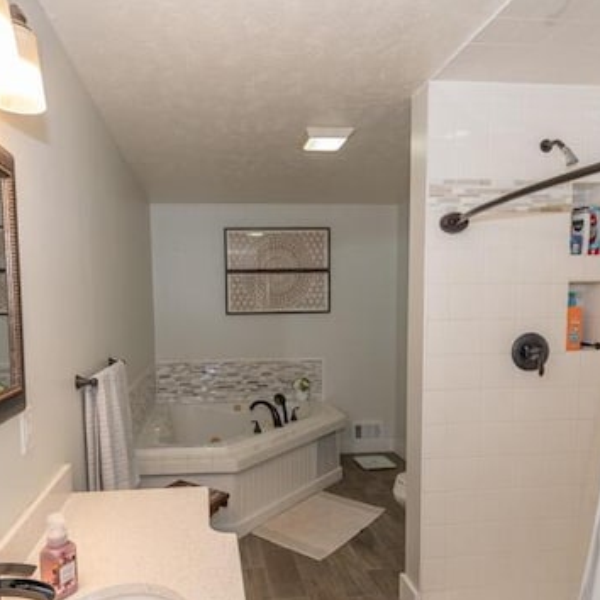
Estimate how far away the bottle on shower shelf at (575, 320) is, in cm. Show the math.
Edge pixels: (575, 290), (574, 351)
Physical size: about 26.3 cm
Size in pixels = sqrt((575 - 574)^2 + (351 - 290)^2) = 61 px
Focal length: about 470 px
Distance from the camera = focal length * physical size / size in pixels = 470 * 26.3 / 61 = 202.6 cm
